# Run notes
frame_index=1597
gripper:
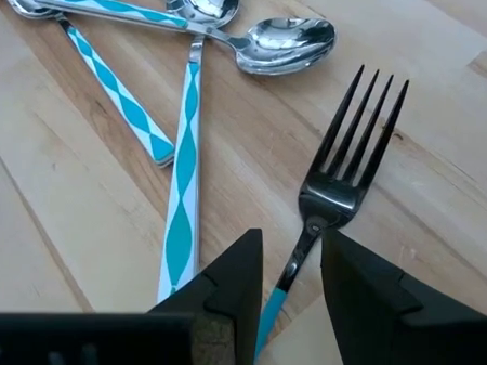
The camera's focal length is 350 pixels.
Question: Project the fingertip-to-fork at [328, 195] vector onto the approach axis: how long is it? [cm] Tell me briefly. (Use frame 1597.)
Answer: Approximately 3.7 cm.

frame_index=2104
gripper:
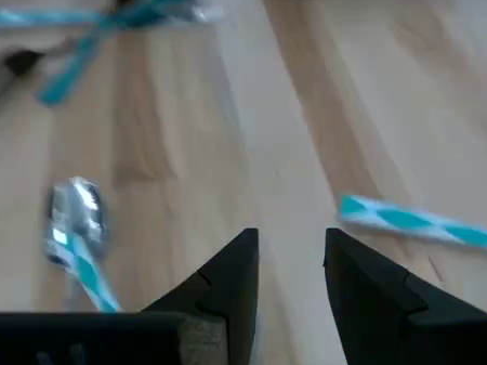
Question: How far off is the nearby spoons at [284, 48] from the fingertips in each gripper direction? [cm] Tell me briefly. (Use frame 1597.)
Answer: Roughly 0.0 cm left, 5.7 cm up and 7.3 cm forward.

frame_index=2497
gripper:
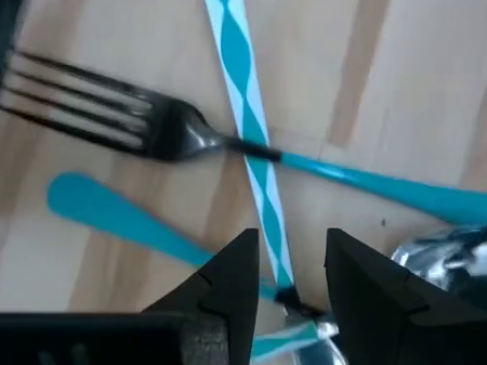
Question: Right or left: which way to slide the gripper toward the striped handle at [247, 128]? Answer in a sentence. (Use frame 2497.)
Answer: That's left.

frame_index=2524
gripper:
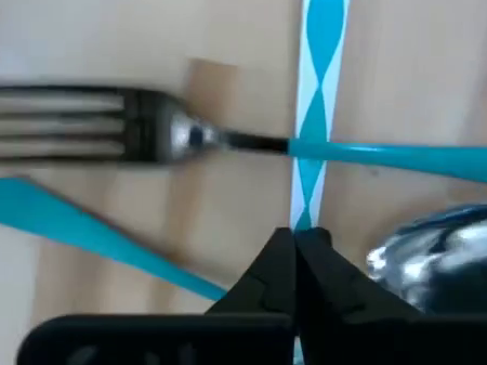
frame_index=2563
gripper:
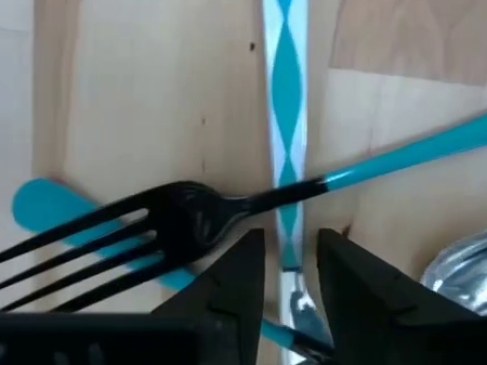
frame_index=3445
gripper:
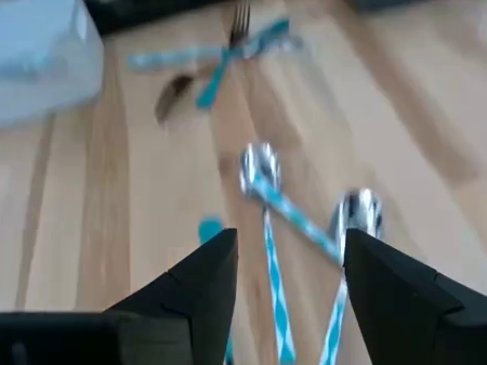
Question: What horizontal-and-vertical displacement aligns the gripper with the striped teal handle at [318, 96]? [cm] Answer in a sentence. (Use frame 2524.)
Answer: The offset is 0.5 cm right and 4.4 cm up.

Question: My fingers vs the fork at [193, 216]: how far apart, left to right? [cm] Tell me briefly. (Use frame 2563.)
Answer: 3.0 cm left or so.

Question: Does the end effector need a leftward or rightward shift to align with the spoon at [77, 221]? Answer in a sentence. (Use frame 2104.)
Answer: That's left.

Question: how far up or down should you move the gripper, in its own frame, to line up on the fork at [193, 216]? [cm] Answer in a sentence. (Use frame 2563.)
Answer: It's 1.0 cm up.

